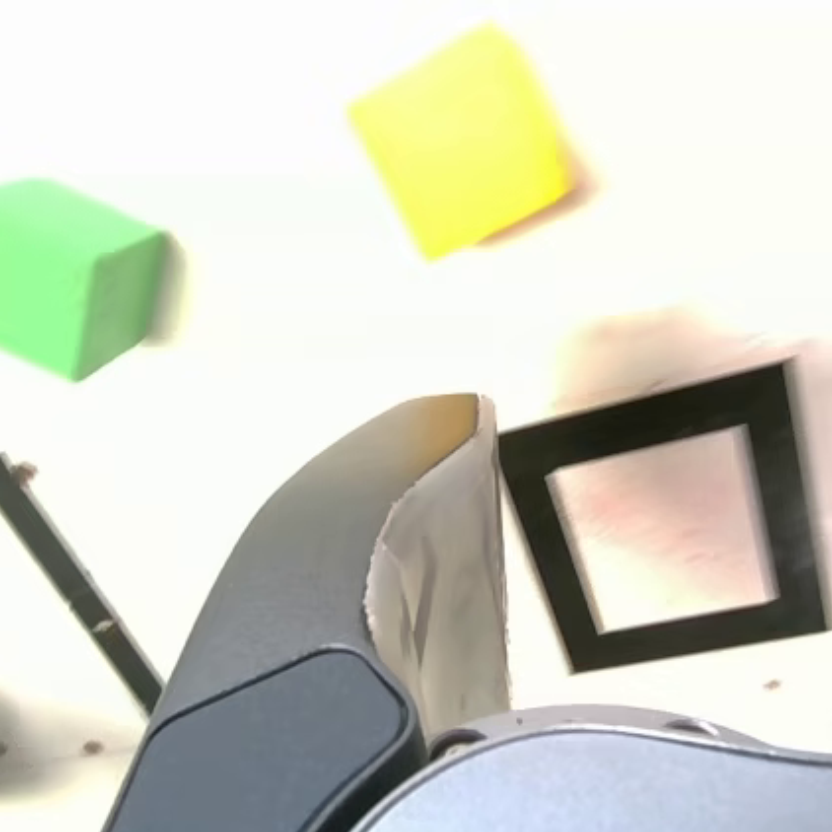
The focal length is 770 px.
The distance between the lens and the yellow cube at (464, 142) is 17.2 cm.
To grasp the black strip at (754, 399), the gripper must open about 9.4 cm.
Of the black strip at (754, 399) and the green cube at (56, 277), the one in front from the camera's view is the green cube.
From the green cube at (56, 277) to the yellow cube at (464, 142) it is 11.3 cm.
